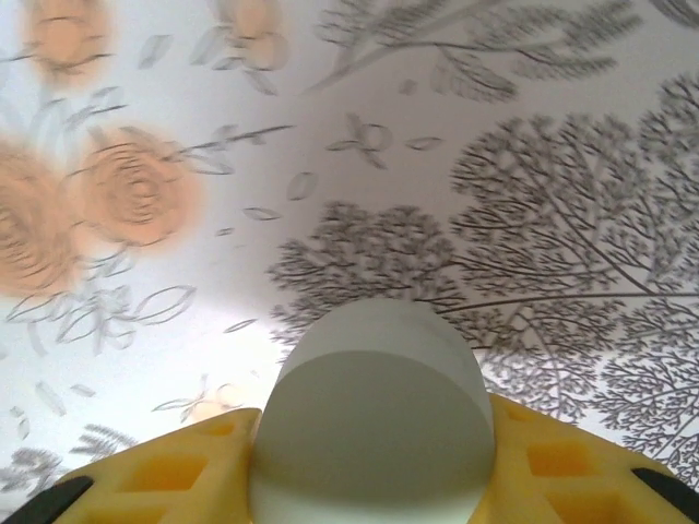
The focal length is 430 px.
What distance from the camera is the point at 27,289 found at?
12.4 cm

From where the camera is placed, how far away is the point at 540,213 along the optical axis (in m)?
0.09

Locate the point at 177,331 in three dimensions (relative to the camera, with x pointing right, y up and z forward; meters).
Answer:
(-0.049, -0.020, 0.119)

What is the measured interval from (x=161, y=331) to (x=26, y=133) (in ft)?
0.20

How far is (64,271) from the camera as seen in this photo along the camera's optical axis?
12.0cm

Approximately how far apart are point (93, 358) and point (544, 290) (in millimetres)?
128

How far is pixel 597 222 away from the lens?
0.299ft

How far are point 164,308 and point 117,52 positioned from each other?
0.212 feet

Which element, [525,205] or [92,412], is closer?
[525,205]

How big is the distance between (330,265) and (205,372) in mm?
51

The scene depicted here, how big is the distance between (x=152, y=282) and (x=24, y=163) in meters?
0.04

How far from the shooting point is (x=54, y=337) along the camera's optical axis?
5.05 inches

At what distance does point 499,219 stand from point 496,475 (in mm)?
53

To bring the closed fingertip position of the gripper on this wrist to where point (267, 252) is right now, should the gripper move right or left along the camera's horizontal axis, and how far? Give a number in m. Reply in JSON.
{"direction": "left", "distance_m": 0.023}

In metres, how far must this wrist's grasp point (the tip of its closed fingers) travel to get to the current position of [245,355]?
0.04

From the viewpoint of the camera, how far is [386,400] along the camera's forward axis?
0.07m

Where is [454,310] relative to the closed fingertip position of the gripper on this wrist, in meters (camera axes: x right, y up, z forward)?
(0.023, 0.024, 0.010)

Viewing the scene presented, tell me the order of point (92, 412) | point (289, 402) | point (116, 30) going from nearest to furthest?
1. point (289, 402)
2. point (116, 30)
3. point (92, 412)

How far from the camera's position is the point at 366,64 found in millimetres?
89

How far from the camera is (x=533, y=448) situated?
71mm

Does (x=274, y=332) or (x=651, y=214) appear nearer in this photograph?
(x=651, y=214)

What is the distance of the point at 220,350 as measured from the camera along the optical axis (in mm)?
119

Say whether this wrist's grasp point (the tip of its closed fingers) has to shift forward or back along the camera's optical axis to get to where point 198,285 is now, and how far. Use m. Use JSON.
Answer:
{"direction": "forward", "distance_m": 0.020}

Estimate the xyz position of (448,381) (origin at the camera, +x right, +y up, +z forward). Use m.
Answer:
(0.016, -0.020, 0.072)

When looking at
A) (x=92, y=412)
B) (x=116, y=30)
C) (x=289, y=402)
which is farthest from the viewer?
(x=92, y=412)

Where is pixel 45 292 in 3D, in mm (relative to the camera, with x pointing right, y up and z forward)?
(-90, -9, 123)

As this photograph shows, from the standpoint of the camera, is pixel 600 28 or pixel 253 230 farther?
pixel 253 230
